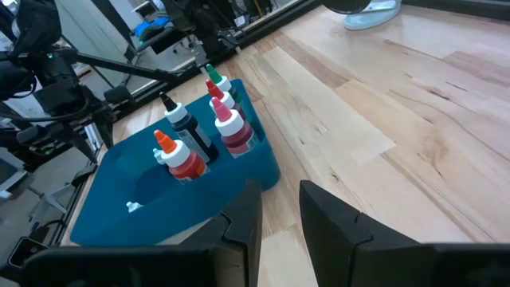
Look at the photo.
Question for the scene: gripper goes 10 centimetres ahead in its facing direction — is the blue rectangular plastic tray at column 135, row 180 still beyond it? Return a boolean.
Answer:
true
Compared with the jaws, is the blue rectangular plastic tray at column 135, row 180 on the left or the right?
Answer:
Left!
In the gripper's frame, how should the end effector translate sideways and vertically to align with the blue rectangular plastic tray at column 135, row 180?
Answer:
Left 21.2 centimetres, down 15.0 centimetres
